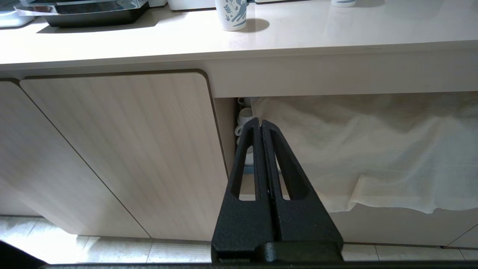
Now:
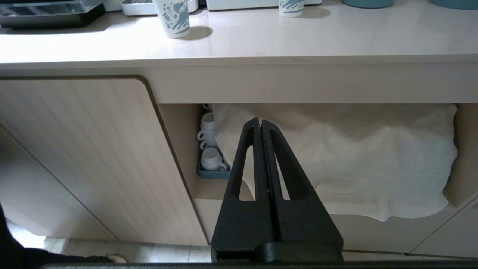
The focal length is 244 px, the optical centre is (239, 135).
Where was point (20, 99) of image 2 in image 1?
[76, 97]
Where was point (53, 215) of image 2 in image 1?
[88, 213]
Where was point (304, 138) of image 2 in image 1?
[347, 131]
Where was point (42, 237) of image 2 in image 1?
[75, 236]
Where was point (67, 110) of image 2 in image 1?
[121, 107]
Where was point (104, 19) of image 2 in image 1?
[149, 15]
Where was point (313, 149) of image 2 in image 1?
[357, 141]
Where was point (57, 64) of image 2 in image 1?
[118, 59]
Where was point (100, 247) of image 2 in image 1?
[132, 244]
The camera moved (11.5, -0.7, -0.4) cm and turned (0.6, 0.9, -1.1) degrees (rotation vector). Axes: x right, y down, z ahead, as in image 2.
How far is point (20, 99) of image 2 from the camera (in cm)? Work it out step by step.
In image 1: (76, 97)
Lens distortion: small
Without the rotation = (76, 97) rotated by (-0.6, -0.9, 1.1) degrees = (71, 96)
Shift in x = 71 - 20 = 51 px
Pixels from centre = 71 - 239 = -168 px
Depth = (focal length · move right - pixels from centre · move ahead) / shift = (244 · 11.5 - (-168) · (-0.4)) / 51 = (2806 - 67.2) / 51 = 2738.8 / 51 = 53.7 cm
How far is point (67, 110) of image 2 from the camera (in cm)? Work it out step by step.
In image 1: (121, 107)
Lens distortion: small
Without the rotation = (121, 107) rotated by (-0.6, -0.9, 1.1) degrees = (117, 107)
Shift in x = 117 - 67 = 50 px
Pixels from centre = 117 - 239 = -122 px
Depth = (focal length · move right - pixels from centre · move ahead) / shift = (244 · 11.5 - (-122) · (-0.4)) / 50 = (2806 - 48.8) / 50 = 2757.2 / 50 = 55.1 cm
